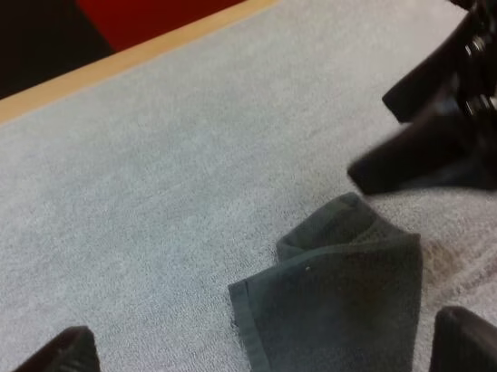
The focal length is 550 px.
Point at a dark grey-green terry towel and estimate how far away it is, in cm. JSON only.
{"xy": [326, 319], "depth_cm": 43.2}
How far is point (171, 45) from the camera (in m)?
0.664
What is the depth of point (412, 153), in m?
0.251
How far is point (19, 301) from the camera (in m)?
0.451
